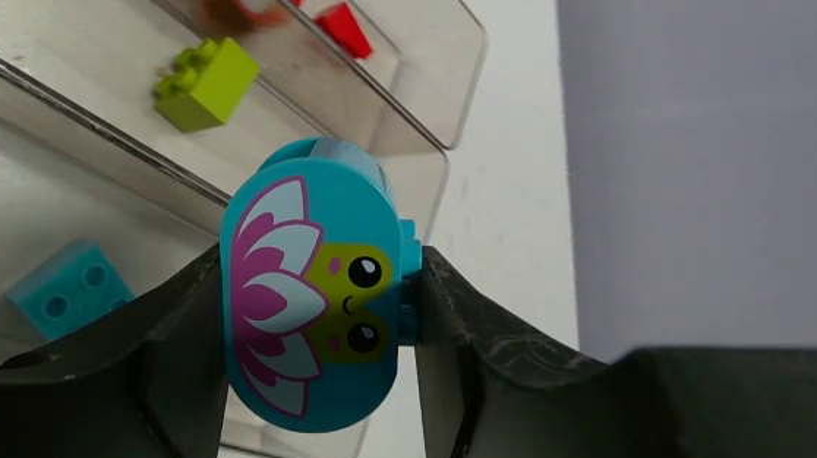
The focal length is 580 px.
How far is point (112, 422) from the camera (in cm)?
6.8
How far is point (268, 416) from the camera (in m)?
0.130
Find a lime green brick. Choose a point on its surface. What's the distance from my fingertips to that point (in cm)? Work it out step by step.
Where the fingertips would meet: at (325, 257), depth: about 14.9 cm
Lime green brick: at (215, 73), depth: about 22.8 cm
Forward = object depth - fingertip depth = 22.8 - 14.9 = 7.9 cm
Right of the fingertips: about -4.6 cm
Down from the fingertips: about -6.4 cm
Distance = sqrt(forward^2 + right^2 + down^2) = sqrt(7.9^2 + (-4.6)^2 + (-6.4)^2) = 11.2 cm
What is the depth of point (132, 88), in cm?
23.9
